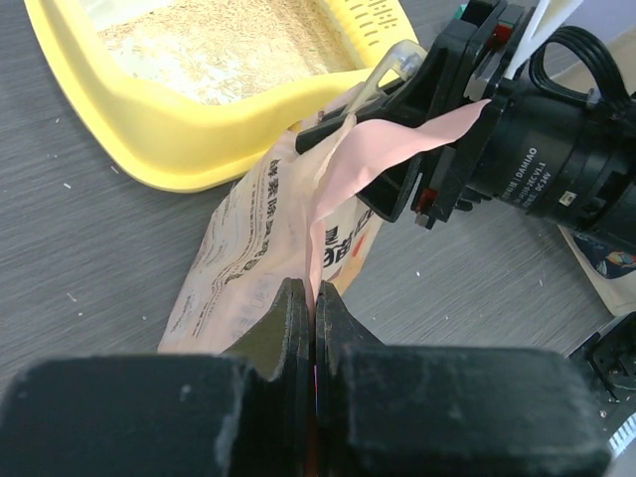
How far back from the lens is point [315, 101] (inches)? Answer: about 13.5 in
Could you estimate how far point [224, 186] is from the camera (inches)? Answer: about 17.0 in
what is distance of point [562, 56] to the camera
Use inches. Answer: about 25.8 in
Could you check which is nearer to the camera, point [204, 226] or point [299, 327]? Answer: point [299, 327]
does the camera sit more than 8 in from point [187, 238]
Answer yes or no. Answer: yes
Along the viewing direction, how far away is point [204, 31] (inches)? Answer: about 18.5 in
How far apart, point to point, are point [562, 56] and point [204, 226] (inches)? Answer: about 25.9 in
